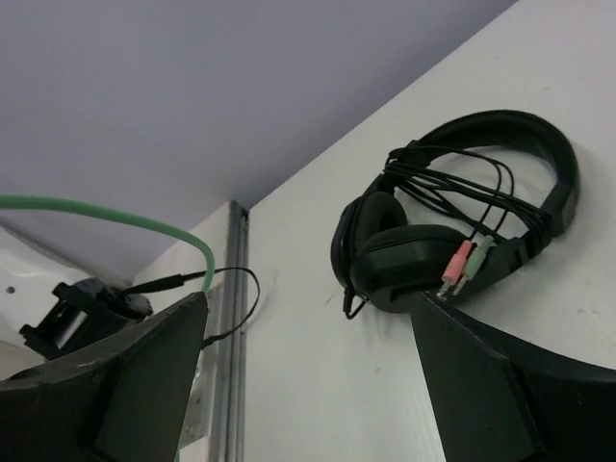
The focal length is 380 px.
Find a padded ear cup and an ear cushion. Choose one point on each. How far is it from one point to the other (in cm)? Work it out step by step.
Padded ear cup: at (402, 260), depth ≈ 25.0 cm
Ear cushion: at (409, 233), depth ≈ 25.7 cm
Offset across the image ≈ 1.9 cm
Depth offset = 25.7 − 25.0 = 0.7 cm
Total distance = √(offset across the image² + depth offset²) = √(1.9² + 0.7²) = 2.0 cm
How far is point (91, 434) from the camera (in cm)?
7.2
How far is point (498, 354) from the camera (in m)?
0.078
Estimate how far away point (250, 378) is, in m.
0.382
